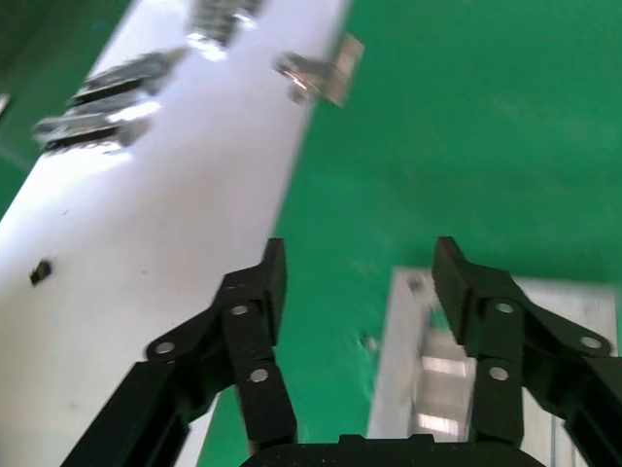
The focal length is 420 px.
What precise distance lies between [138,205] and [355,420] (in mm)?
369

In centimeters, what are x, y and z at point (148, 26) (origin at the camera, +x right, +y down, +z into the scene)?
(-24.3, -31.0, 64.7)

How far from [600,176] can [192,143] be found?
0.410m

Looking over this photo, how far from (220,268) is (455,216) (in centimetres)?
24.2

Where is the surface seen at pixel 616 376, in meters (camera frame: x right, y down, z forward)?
(0.069, 0.032, 0.091)

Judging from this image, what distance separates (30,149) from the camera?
5.929ft

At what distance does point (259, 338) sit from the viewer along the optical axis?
4.26 inches

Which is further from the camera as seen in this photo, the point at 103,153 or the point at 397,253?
the point at 103,153

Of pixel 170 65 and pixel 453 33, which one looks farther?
pixel 170 65

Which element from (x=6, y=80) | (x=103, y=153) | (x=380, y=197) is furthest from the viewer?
(x=6, y=80)

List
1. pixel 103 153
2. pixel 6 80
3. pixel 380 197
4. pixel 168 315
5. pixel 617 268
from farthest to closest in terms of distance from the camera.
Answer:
pixel 6 80 > pixel 103 153 > pixel 168 315 > pixel 380 197 > pixel 617 268

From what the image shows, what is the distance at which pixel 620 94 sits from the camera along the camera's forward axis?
0.256 metres

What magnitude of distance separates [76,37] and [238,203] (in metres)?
2.165

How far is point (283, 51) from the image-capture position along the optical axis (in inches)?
20.85

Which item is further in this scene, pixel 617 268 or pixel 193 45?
pixel 193 45

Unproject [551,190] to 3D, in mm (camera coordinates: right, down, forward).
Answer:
(141, -25, 241)

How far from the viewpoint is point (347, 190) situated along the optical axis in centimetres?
28.1

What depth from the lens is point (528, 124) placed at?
0.872 feet

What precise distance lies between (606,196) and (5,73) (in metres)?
2.640

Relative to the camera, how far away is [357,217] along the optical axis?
0.884 ft

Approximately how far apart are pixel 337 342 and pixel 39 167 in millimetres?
531

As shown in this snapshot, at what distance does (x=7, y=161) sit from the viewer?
71.75 inches

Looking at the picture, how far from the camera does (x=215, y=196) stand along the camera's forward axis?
45.5 cm
